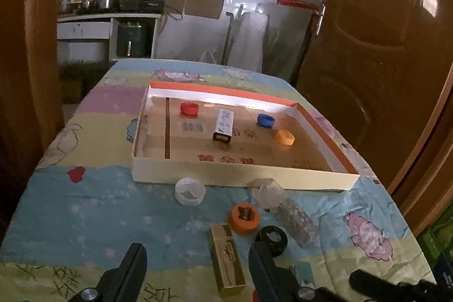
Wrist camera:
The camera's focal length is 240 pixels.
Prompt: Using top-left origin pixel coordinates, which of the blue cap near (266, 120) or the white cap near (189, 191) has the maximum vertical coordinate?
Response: the white cap

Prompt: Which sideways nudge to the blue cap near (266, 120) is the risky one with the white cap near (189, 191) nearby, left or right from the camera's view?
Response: left

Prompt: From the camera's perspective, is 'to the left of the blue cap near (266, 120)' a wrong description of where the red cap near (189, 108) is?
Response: no

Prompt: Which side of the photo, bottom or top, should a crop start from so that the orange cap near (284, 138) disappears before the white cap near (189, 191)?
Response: top

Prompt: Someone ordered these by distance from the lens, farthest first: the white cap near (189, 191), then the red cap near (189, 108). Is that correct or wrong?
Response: wrong

